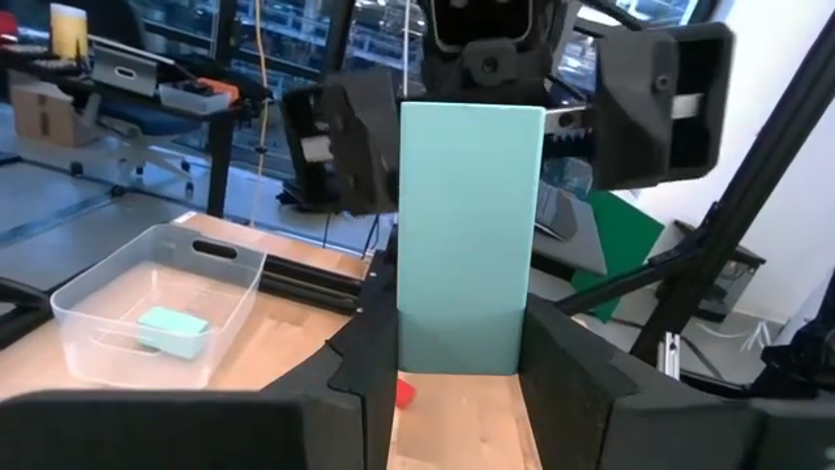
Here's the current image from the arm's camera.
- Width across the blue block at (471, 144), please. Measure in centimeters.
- 3.1 cm
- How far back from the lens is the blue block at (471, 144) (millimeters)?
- 93 mm
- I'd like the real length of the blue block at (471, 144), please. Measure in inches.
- 2.5 in
